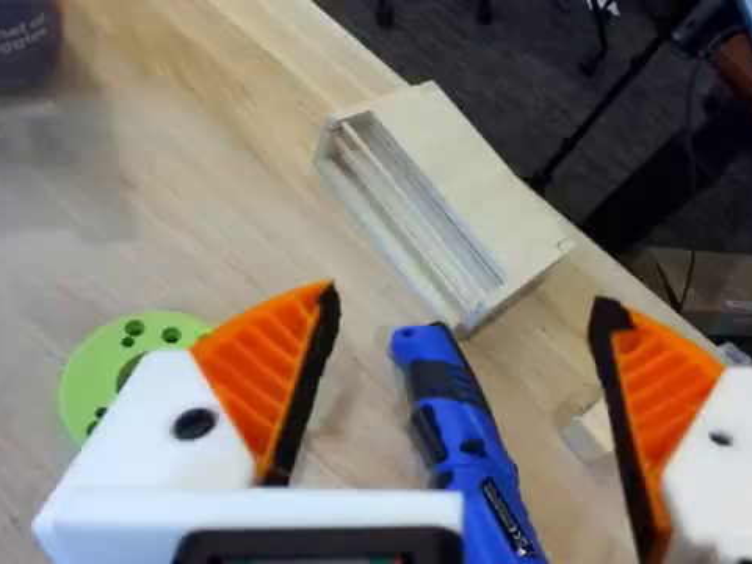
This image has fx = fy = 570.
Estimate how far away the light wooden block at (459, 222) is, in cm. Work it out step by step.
Real size: about 18.3 cm
Opposite edges: (355, 107), (522, 292)
Size in pixels = sqrt((522 - 355)^2 + (292 - 107)^2) = 249 px
Depth = focal length * real size / size in pixels = 570 * 18.3 / 249 = 41.9 cm
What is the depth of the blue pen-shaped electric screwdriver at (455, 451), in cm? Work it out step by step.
Real size: about 4.8 cm
Opposite edges: (428, 463), (499, 434)
Size in pixels = sqrt((499 - 428)^2 + (463 - 434)^2) = 77 px
Depth = focal length * real size / size in pixels = 570 * 4.8 / 77 = 35.5 cm
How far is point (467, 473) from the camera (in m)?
0.337
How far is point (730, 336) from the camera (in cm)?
193.2
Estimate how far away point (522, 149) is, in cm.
194.9
